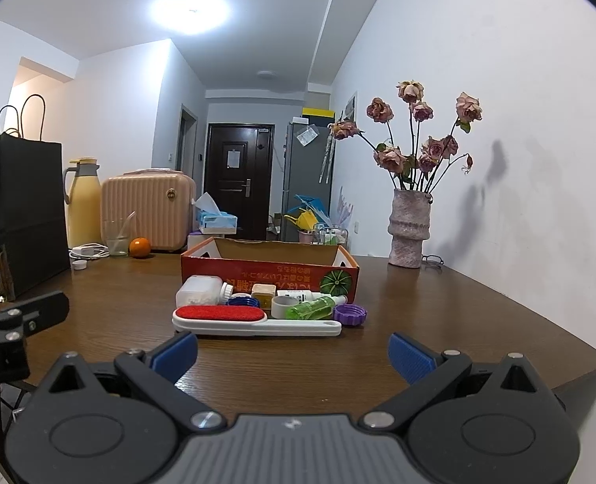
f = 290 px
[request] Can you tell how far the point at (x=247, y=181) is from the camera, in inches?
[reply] 193.7 in.
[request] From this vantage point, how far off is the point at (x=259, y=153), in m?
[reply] 4.869 m.
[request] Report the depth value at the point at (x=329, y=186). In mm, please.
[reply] 3353 mm.
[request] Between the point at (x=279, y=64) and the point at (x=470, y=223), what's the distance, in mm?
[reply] 3554 mm.
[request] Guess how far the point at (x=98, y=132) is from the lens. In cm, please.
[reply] 255.0 cm.
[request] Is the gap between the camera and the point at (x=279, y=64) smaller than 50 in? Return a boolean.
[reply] False
